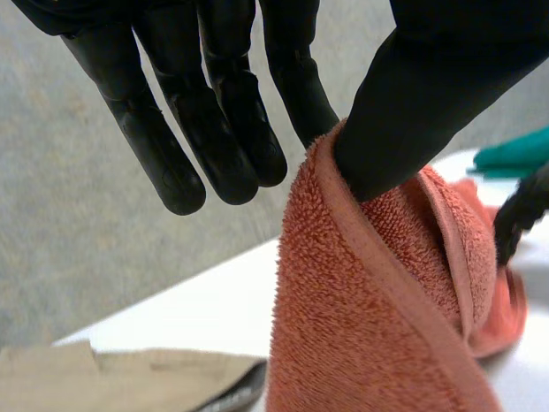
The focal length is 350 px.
Of the green cloth at [523, 157] and the beige garment at [100, 382], the one farther from the camera is the green cloth.
Of the point at [157, 358] and the point at [189, 376], the one farther from the camera is the point at [157, 358].
Of the point at [27, 182] and the point at [322, 55], the one farther from the camera is the point at [322, 55].
The photo places the point at [74, 124] at a depth of 65.5 cm.
